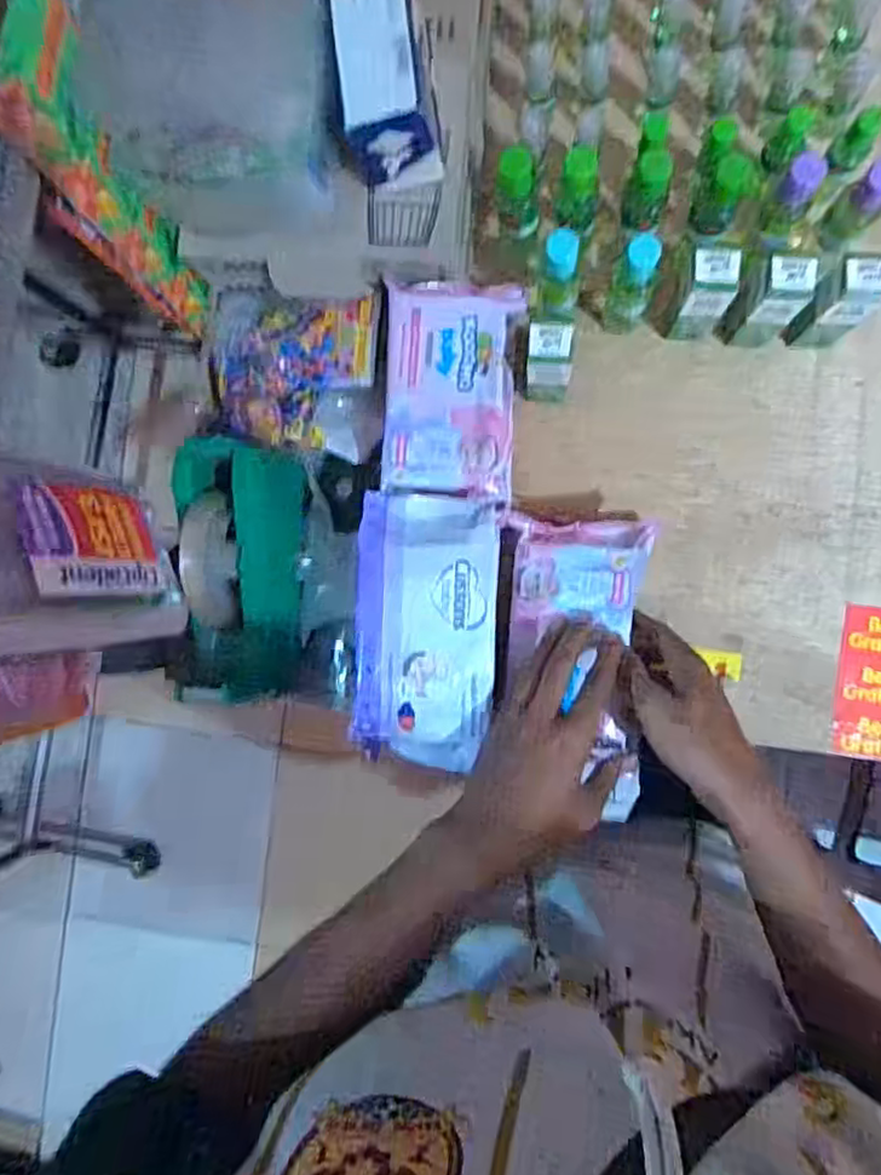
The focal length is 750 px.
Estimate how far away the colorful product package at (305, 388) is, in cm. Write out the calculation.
Edge pixels: (210, 377), (375, 377)
Actual span ≈ 13.0 cm
Span in the image = 375 − 210 = 165 px
Distance = focal length × actual span / span in the image = 750 × 13.0 / 165 = 59.1 cm
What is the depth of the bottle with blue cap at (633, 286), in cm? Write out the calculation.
Edge pixels: (649, 230), (620, 330)
Actual span ≈ 7.6 cm
Span in the image = √((649 − 620)² + (330 − 230)²) = 104 px
Distance = focal length × actual span / span in the image = 750 × 7.6 / 104 = 54.8 cm
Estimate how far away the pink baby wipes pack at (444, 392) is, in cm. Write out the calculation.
Edge pixels: (457, 284), (445, 493)
Actual span ≈ 15.5 cm
Span in the image = √((457 − 445)² + (493 − 284)²) = 209 px
Distance = focal length × actual span / span in the image = 750 × 15.5 / 209 = 55.6 cm
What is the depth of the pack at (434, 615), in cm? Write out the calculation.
Edge pixels: (431, 494), (420, 766)
Actual span ≈ 19.1 cm
Span in the image = √((431 − 420)² + (766 − 494)²) = 272 px
Distance = focal length × actual span / span in the image = 750 × 19.1 / 272 = 52.7 cm
